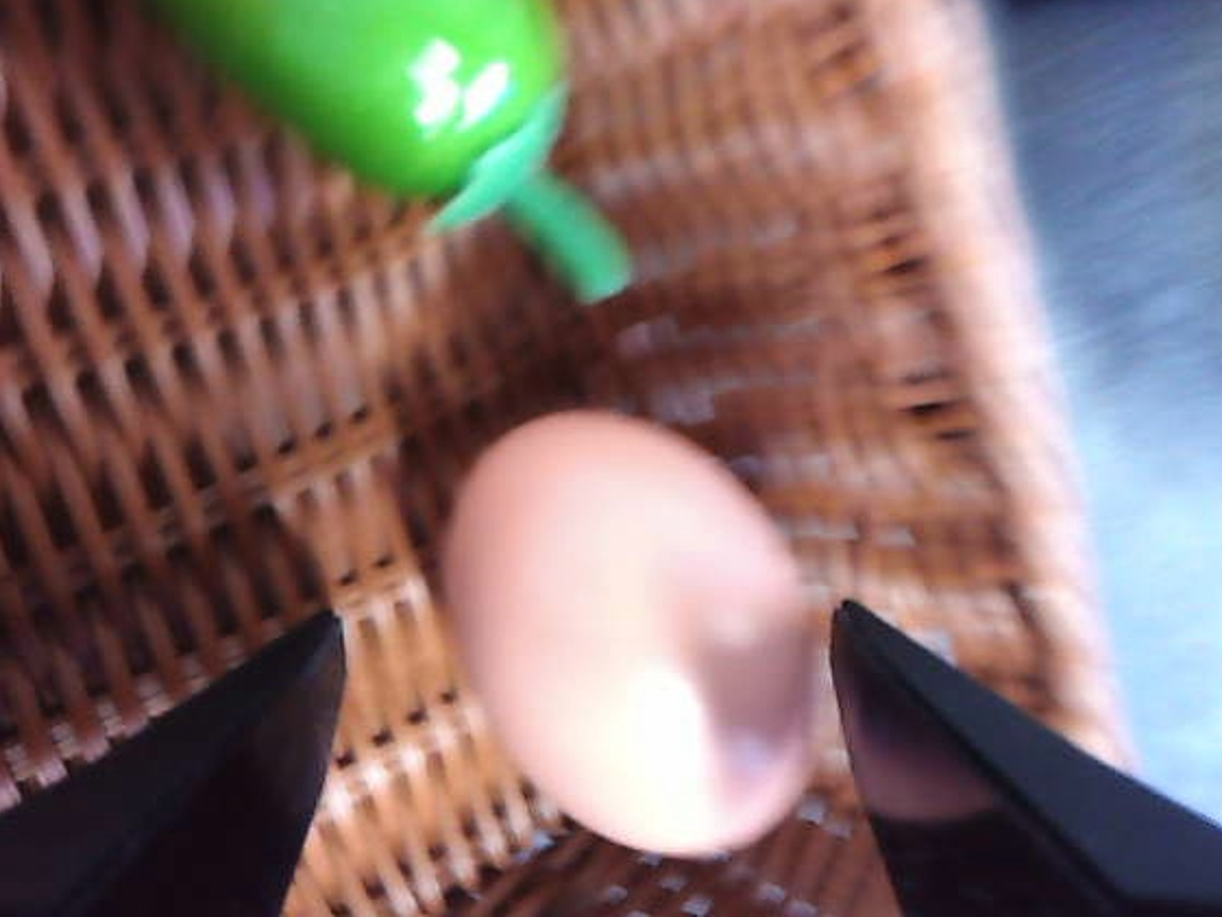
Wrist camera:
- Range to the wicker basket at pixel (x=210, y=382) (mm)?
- 129 millimeters
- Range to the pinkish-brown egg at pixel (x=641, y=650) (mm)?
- 115 millimeters
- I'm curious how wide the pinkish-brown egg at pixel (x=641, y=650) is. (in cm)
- 4.3 centimeters
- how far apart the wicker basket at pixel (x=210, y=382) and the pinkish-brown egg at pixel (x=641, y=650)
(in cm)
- 6.5 centimeters
